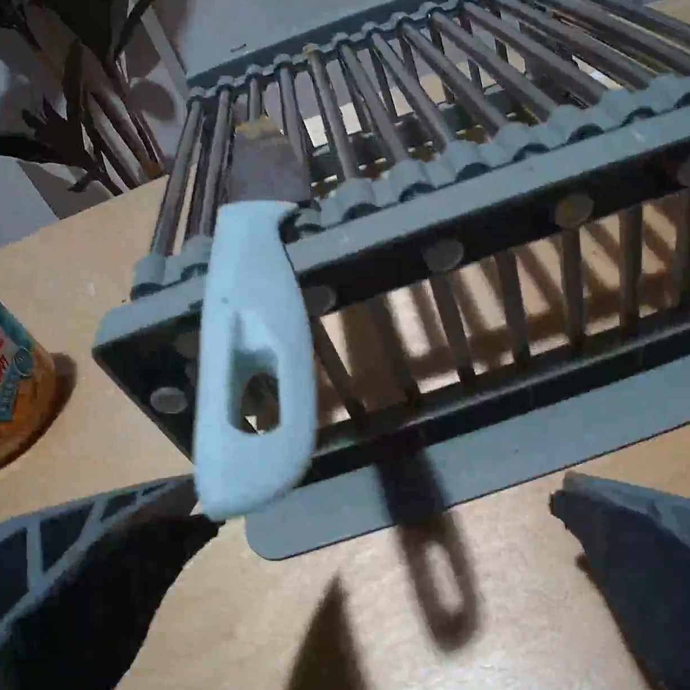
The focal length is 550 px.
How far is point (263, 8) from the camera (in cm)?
147.6
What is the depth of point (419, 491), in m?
0.180
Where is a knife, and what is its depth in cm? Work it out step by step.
Position in the image: (252, 351)
Opposite edges: (202, 315), (308, 322)
Span in the image = sqrt((308 - 202)**2 + (322 - 315)**2) = 106 px
True span ~ 2.0 cm
Distance from the camera = focal length * true span / span in the image = 550 * 2.0 / 106 = 10.4 cm
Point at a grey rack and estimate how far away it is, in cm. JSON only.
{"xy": [502, 181], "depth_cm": 13.2}
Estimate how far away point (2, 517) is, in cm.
22.6
